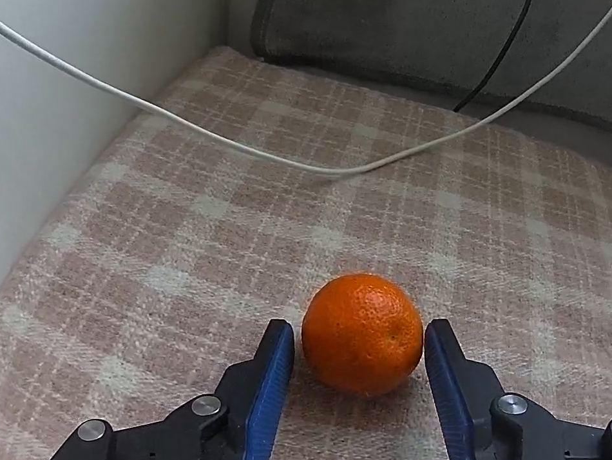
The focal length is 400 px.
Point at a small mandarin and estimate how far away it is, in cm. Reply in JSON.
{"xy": [363, 333], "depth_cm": 10.4}
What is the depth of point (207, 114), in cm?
19.0
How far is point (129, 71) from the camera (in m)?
0.16
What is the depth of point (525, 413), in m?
0.07
